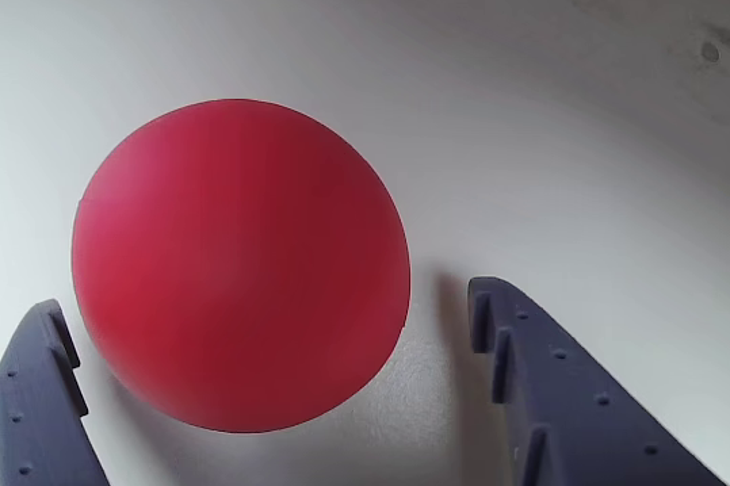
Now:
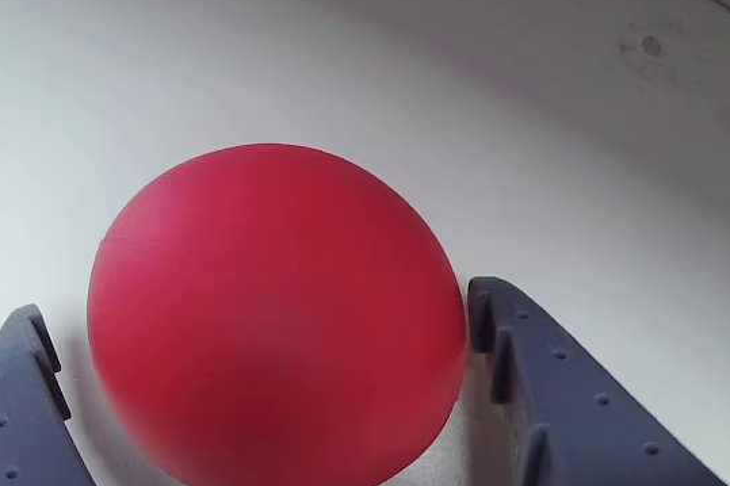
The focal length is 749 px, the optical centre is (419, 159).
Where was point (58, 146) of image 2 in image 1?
[43, 105]
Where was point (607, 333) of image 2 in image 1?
[553, 261]
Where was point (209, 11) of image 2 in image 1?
out of view
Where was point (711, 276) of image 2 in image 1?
[654, 207]
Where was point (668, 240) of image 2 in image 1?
[611, 172]
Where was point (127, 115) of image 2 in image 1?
[105, 71]
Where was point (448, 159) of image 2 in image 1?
[402, 98]
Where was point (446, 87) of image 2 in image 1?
[399, 30]
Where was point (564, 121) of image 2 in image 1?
[511, 59]
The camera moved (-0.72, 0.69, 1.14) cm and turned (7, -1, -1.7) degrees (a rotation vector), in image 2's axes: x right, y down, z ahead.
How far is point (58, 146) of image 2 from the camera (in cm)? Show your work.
Match in image 1: (43, 105)
Lens distortion: too large to triangulate
Depth by eye: about 15.7 cm
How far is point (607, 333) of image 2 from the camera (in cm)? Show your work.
Match in image 1: (553, 261)
Lens distortion: too large to triangulate
Depth by eye: about 14.2 cm
